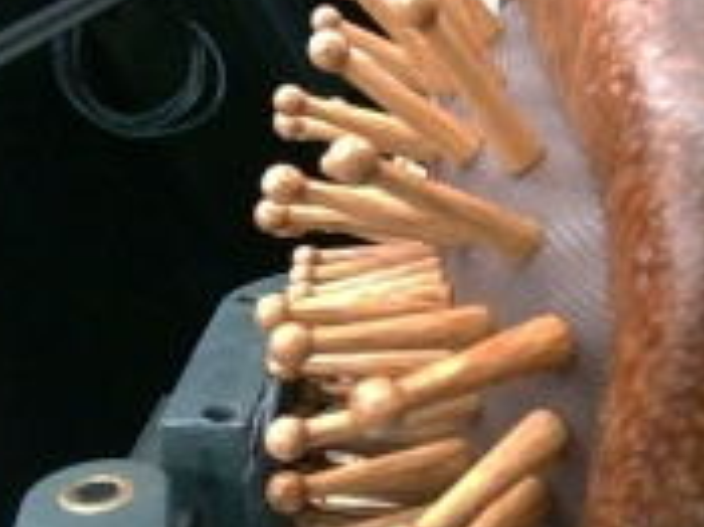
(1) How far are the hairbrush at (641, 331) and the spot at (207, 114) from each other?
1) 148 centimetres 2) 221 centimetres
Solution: 1
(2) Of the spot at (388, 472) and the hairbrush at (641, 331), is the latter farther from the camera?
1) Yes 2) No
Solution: 2
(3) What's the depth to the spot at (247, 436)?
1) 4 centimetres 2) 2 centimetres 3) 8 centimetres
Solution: 3
